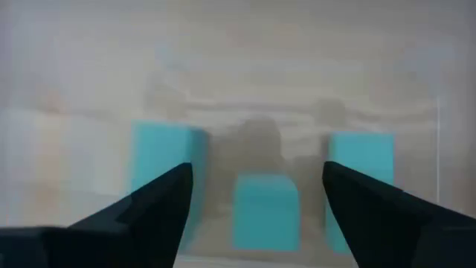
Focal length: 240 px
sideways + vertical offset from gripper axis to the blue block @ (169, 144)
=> left: 0.041 m, up: 0.012 m
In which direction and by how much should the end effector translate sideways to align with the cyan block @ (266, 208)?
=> right: 0.003 m
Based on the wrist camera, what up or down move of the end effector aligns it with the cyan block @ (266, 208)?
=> down: 0.017 m
